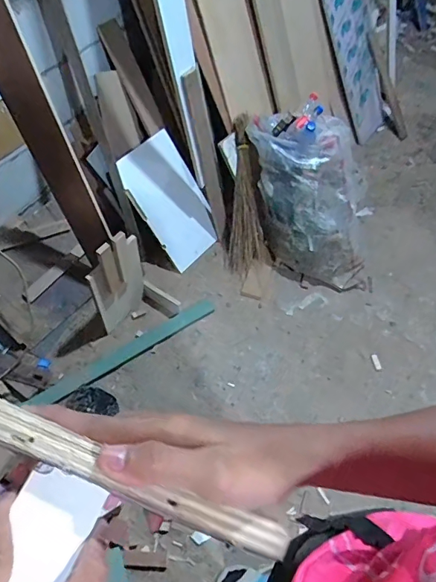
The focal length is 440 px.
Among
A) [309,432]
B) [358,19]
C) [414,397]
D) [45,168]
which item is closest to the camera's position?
[309,432]

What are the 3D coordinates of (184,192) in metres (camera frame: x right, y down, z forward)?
(-0.139, -0.414, 1.847)

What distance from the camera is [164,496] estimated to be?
9.27 inches

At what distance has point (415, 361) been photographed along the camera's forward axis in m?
1.627

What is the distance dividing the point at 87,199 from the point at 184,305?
1.821 ft

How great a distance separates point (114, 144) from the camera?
1.777 meters

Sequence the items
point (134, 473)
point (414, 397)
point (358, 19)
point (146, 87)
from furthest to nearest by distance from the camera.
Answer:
1. point (358, 19)
2. point (146, 87)
3. point (414, 397)
4. point (134, 473)

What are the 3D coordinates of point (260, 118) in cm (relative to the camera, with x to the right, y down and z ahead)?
(17.6, -70.7, 180.8)

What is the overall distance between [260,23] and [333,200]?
0.850 metres

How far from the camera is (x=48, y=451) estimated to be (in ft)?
0.752

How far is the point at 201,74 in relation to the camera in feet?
5.641

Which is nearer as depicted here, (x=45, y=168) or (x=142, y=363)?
(x=45, y=168)

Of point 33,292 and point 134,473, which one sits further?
point 33,292

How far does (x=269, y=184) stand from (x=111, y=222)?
25.46 inches

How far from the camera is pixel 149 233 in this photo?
1.815 m

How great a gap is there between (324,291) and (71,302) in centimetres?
100.1

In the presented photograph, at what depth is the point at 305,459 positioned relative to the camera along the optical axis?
0.893 feet

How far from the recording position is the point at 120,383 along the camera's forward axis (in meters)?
1.582

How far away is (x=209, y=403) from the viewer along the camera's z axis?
1542 mm

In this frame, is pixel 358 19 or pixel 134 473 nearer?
pixel 134 473

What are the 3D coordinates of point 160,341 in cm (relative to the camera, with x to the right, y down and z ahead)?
(-21.9, 19.4, 167.3)

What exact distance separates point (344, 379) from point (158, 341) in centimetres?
70.4

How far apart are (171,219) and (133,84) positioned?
54.0cm
